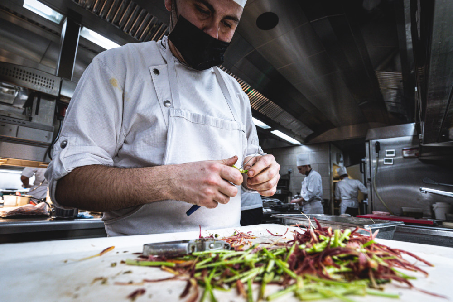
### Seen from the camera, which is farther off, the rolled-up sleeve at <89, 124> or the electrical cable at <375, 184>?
The electrical cable

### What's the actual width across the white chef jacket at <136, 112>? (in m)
~0.464 meters

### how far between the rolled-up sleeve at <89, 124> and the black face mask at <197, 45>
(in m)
~0.360 meters

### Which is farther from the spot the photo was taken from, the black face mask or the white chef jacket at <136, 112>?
The black face mask

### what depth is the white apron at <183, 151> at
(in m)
~0.669 meters

